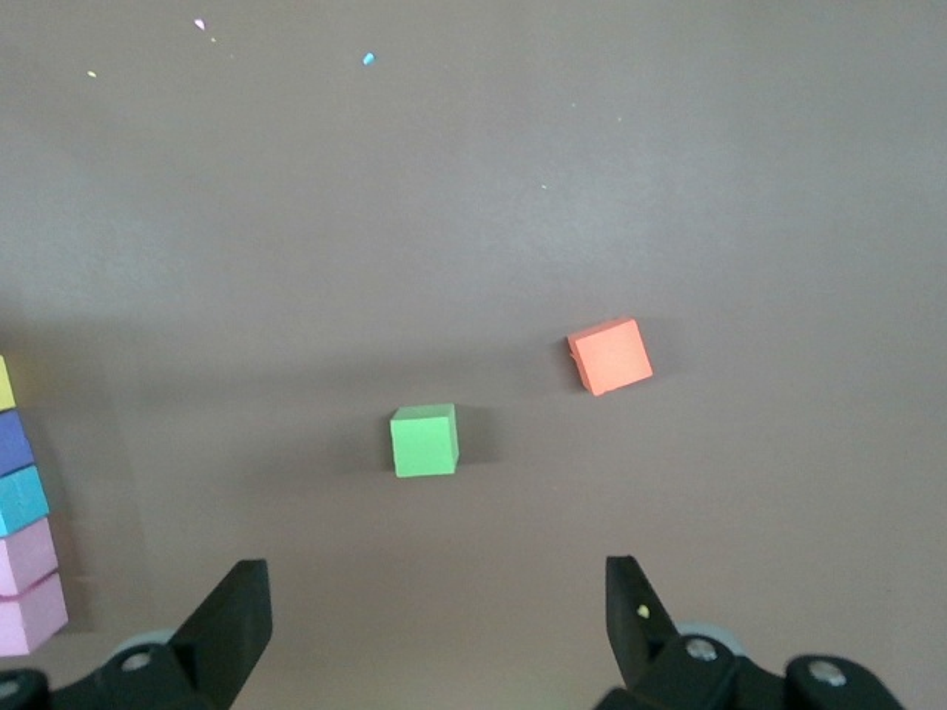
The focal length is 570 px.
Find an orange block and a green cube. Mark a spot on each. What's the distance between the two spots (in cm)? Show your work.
Orange block: pixel (610, 355), depth ≈ 56.0 cm
Green cube: pixel (425, 444), depth ≈ 57.8 cm
Gap across the image ≈ 20.3 cm
Depth gap = 57.8 - 56.0 = 1.8 cm
Straight-line distance = √(gap across the image² + depth gap²) = √(20.3² + 1.8²) = 20.4 cm
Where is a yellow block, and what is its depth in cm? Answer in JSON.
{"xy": [8, 403], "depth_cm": 63.0}
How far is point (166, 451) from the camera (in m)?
0.65
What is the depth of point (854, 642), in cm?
65.8
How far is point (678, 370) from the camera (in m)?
0.62
